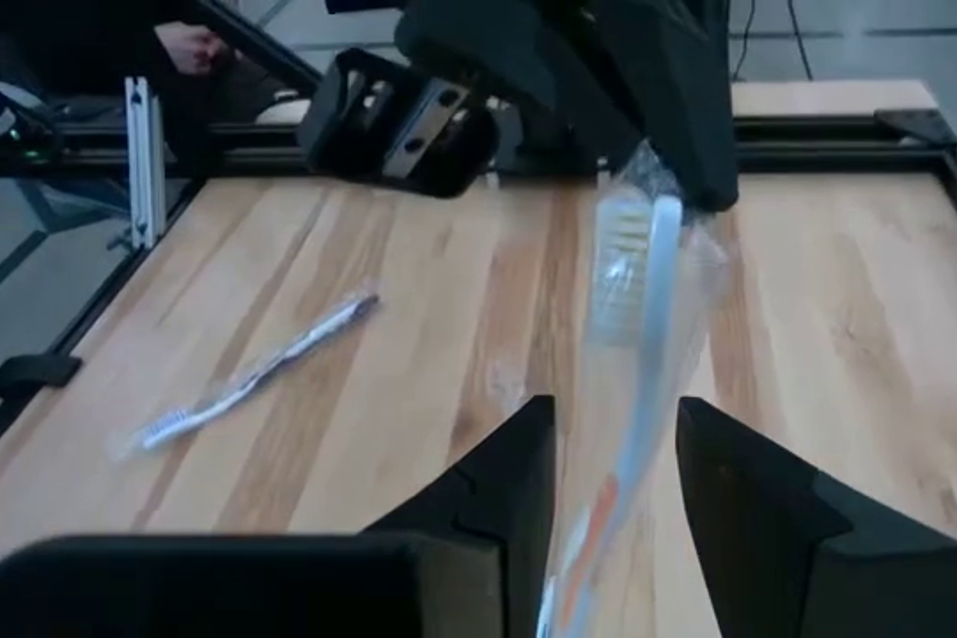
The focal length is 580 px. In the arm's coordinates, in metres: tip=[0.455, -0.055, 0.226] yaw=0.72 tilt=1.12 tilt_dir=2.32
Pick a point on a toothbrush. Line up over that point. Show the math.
Toothbrush: pixel (178, 422)
Spot straight below the gripper: below the image
Error right in the image ≈ -0.286 m
Error up in the image ≈ 0.153 m
Image right, in the arm's axes = (cos(yaw), sin(yaw)) = (cos(0.72), sin(0.72)) = (0.752, 0.659)
Image up, in the arm's axes = (-sin(yaw), cos(yaw)) = (-0.659, 0.752)
Move = error right × image right + error up × image up = -0.286 × (0.752, 0.659) + 0.153 × (-0.659, 0.752) = (-0.316, -0.073) m
New position = tip + move = (0.455, -0.055) + (-0.316, -0.073) = (0.139, -0.128) m
Length of the move = √((-0.316)² + (-0.073)²) = 0.324 m
Already lined up (within 0.02 m)? 0.324 ≥ 0.02, so no
